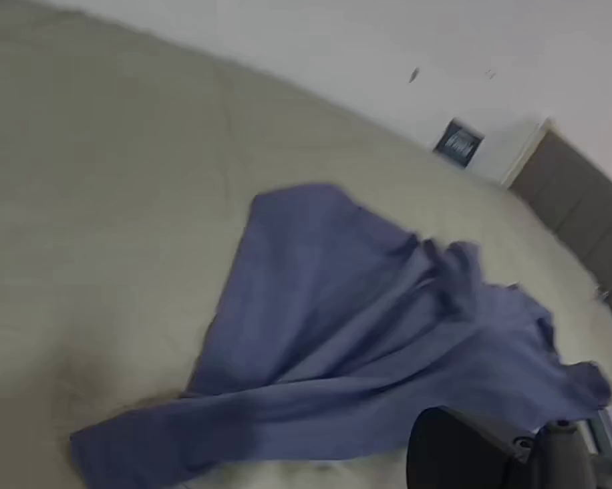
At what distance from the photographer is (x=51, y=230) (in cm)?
27.5

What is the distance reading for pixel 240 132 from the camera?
2.136 feet

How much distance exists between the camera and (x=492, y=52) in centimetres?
114.4

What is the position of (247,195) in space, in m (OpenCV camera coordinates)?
(-0.075, -0.064, 0.490)

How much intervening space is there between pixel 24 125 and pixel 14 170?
104 mm

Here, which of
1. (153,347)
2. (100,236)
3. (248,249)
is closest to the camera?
(153,347)

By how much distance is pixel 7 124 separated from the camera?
0.339m

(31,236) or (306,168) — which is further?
(306,168)

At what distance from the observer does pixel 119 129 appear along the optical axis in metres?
0.457

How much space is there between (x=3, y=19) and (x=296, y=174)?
2.669ft

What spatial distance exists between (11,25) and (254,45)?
0.685 meters

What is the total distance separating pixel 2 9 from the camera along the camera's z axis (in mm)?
651

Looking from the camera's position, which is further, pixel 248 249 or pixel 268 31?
pixel 268 31

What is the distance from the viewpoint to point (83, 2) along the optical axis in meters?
0.839

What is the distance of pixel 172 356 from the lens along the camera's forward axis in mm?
261

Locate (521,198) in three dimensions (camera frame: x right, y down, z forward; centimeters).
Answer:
(84.2, -16.3, 134.2)

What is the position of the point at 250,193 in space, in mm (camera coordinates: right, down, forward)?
(-72, -68, 497)

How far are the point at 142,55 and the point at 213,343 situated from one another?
797 millimetres

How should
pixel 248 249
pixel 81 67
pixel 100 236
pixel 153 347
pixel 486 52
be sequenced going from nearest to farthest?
pixel 153 347 < pixel 100 236 < pixel 248 249 < pixel 81 67 < pixel 486 52

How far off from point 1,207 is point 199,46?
93.2 centimetres

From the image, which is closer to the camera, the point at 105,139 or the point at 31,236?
the point at 31,236

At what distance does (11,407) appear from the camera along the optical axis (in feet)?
0.542

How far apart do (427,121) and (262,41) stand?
24.73 inches
